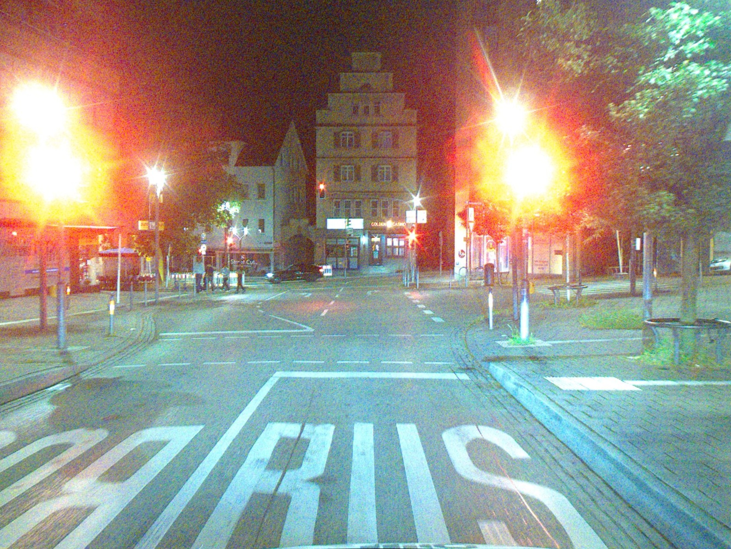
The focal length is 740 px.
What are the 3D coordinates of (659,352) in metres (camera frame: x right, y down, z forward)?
(4.35, 1.10, 10.84)

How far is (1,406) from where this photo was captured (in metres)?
8.55

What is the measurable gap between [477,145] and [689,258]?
124 ft

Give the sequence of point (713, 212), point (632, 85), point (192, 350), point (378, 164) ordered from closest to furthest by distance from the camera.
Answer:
1. point (632, 85)
2. point (713, 212)
3. point (192, 350)
4. point (378, 164)

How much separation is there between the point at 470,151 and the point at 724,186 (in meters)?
38.7

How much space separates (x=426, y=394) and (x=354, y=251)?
67.4 meters

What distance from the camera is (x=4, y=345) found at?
1403cm

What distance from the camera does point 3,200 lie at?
2808 cm

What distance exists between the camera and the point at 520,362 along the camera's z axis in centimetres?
1067

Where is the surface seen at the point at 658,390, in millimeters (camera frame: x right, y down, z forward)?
(3292, 1235, 8235)

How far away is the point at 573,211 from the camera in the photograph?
453 inches

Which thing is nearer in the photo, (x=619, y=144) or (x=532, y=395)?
(x=532, y=395)

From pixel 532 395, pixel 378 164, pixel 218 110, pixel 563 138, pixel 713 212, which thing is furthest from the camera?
pixel 378 164

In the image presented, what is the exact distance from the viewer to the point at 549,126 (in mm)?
11769

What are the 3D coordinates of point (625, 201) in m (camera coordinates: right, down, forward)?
(3.38, -0.91, 9.53)

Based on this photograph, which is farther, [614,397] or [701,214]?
[701,214]

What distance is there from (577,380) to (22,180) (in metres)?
27.2

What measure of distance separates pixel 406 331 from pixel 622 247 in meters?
23.4

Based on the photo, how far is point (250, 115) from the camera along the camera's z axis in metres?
72.6

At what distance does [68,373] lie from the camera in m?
10.6

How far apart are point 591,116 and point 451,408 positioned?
503 cm

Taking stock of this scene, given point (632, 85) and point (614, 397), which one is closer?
point (614, 397)

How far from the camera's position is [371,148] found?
226 feet
